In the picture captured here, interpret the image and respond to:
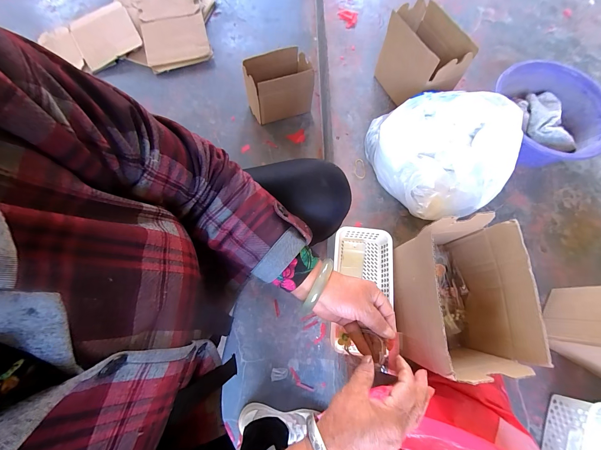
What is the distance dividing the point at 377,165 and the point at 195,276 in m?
0.50

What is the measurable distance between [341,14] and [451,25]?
0.41 meters

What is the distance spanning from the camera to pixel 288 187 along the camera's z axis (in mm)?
381

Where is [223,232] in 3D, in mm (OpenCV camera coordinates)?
(-97, 9, 327)

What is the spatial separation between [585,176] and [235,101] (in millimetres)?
1123

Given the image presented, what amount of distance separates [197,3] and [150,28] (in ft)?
0.73

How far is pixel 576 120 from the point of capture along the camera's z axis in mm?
706

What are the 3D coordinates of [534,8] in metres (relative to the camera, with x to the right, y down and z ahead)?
(0.814, -0.753, 0.909)

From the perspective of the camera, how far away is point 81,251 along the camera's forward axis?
0.18 meters

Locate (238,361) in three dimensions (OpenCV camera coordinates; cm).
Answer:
(-17.2, 38.3, 73.1)

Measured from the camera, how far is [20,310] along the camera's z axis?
5.15 inches

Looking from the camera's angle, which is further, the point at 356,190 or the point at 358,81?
the point at 358,81

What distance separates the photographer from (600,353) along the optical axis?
46.3 centimetres

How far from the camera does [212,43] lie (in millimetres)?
1105

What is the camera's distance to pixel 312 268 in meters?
0.32

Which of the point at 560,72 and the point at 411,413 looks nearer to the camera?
the point at 411,413

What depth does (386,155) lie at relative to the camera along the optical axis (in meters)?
0.59

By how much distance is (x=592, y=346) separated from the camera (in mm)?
468

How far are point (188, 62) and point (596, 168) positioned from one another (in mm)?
1371

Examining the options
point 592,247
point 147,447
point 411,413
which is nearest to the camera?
point 147,447

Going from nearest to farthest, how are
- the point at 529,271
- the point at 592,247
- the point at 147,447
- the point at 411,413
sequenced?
the point at 147,447 < the point at 411,413 < the point at 529,271 < the point at 592,247

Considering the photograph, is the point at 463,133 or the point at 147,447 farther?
the point at 463,133

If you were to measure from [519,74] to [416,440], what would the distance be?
0.86 m
